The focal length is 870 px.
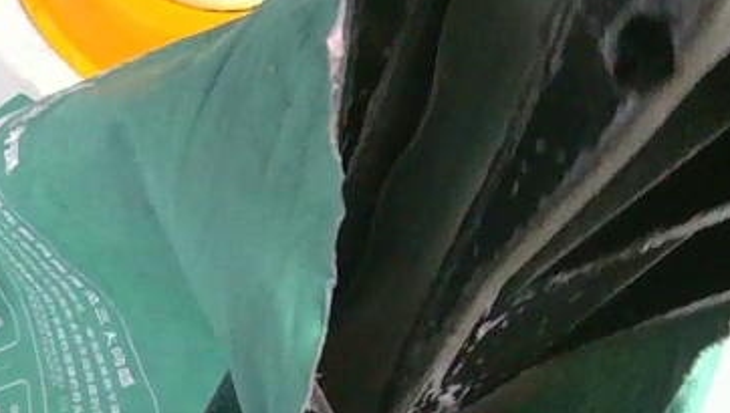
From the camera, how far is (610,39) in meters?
0.101

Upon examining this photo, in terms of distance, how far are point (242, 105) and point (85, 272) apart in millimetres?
59

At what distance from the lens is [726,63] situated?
120 mm

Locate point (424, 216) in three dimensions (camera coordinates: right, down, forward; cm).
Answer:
(0.9, 0.2, 13.7)

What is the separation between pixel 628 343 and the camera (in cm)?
14.6

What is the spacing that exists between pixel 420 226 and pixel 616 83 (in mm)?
45

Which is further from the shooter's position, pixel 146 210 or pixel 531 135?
pixel 146 210

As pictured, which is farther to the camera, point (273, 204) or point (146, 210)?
point (146, 210)

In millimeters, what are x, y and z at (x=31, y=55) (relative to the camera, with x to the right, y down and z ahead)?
(-170, -77, 432)

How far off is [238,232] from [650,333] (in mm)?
72

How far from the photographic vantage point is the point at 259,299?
0.106 m

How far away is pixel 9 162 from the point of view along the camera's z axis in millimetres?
168

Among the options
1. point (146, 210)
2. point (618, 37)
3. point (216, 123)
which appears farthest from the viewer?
point (146, 210)

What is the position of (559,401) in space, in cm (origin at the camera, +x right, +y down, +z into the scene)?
(3.3, 3.4, 15.1)

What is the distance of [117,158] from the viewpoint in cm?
14.8

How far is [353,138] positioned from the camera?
5.58 inches

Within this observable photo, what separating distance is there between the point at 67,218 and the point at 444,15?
8.0cm

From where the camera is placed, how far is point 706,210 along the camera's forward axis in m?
0.126

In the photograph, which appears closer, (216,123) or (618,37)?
(618,37)

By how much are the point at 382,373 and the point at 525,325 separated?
26mm

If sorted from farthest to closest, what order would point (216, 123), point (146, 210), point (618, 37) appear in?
point (146, 210) → point (216, 123) → point (618, 37)

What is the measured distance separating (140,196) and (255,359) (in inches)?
2.04

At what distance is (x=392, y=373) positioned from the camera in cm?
14.1
